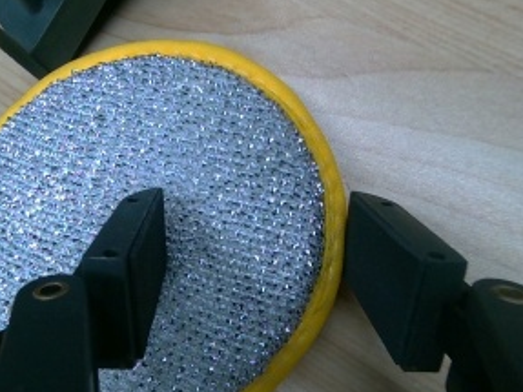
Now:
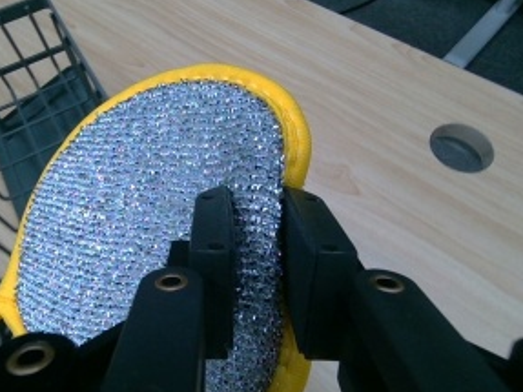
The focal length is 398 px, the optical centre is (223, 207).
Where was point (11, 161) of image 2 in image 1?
out of view
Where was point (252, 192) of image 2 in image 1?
moved
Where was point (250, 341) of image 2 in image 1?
moved
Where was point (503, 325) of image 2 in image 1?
out of view
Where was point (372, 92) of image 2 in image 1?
out of view
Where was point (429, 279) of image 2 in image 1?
out of view
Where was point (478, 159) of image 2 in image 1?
out of view
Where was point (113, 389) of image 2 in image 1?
on the gripper
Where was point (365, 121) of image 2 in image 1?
out of view
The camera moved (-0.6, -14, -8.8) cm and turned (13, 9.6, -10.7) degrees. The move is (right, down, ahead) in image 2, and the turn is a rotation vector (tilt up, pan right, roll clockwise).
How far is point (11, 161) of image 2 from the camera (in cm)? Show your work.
Same point in image 1: out of view, so can't triangulate
Estimated depth ≈ 30.5 cm
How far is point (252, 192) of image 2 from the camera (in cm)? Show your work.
Same point in image 1: it moved, so can't triangulate
Estimated depth ≈ 9.8 cm
